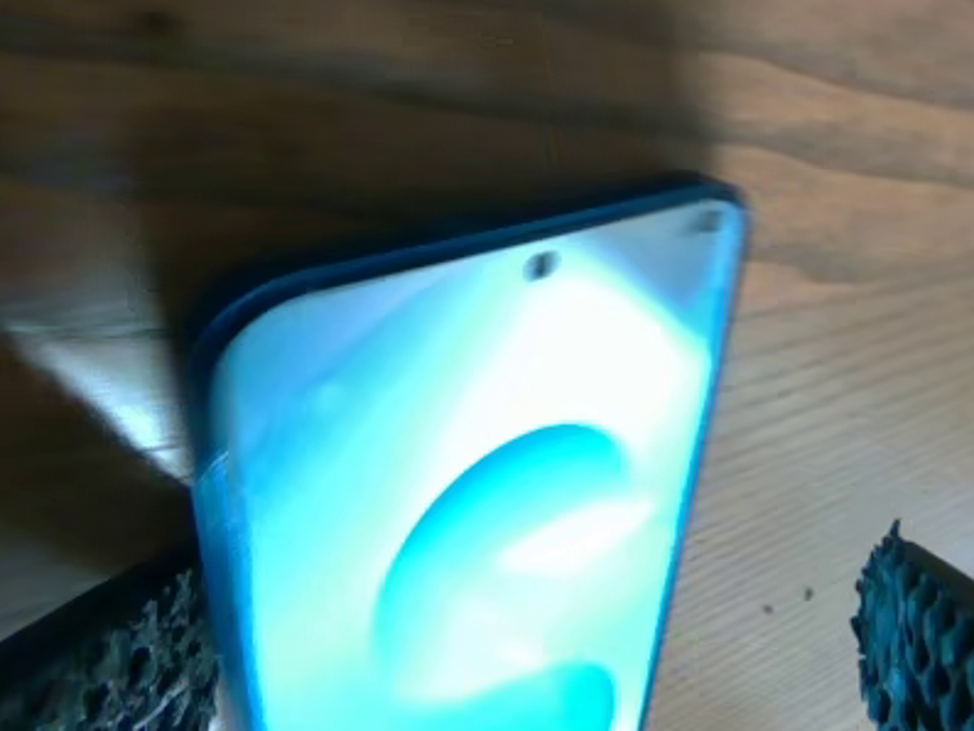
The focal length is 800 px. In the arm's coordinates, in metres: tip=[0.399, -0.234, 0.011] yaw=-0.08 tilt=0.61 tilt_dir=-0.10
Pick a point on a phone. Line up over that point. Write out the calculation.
Phone: at (457, 383)
Going straight down, the gripper lands at: (494, 528)
Offset right in the picture ≈ -0.004 m
Offset up in the picture ≈ 0.025 m
Picture right, in the arm's axes = (cos(yaw), sin(yaw)) = (cos(-0.08), sin(-0.08)) = (0.997, -0.080)
Picture up, in the arm's axes = (-sin(yaw), cos(yaw)) = (0.080, 0.997)
Move = offset right · picture right + offset up · picture up = -0.004 · (0.997, -0.080) + 0.025 · (0.080, 0.997) = (-0.002, 0.025) m
New position = tip + move = (0.399, -0.234) + (-0.002, 0.025) = (0.397, -0.209) m
Distance to move = √((-0.002)² + 0.025²) = 0.025 m
Already lined up (within 0.02 m)? 0.025 ≥ 0.02, so no
